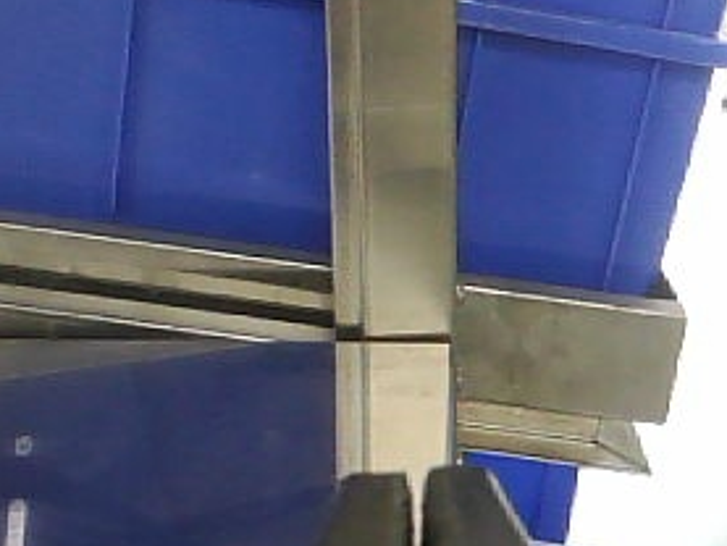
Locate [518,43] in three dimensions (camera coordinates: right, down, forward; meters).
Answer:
(0.085, -0.127, 0.708)

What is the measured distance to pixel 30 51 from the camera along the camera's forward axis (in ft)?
2.380

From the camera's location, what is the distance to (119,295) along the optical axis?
71.8 centimetres

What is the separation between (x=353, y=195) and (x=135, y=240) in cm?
13.9

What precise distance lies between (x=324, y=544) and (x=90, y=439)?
46.7 cm

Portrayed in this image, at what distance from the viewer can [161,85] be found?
28.59 inches

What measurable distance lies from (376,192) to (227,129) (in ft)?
0.425

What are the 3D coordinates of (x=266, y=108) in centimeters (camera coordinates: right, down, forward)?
(-5.4, -9.2, 72.6)

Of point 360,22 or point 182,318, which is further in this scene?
point 182,318

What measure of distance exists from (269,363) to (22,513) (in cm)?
16.1

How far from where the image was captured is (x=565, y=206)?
742 mm

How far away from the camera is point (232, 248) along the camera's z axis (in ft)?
2.363

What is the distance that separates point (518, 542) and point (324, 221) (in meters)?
0.642

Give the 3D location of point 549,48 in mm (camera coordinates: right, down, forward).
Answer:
(103, -124, 709)

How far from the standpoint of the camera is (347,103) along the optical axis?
0.630m

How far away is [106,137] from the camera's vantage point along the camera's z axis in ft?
2.427

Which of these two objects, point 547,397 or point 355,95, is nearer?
point 355,95

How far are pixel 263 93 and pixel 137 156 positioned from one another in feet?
0.271

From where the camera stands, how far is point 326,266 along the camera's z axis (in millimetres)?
709

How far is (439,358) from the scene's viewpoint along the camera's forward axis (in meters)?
0.640
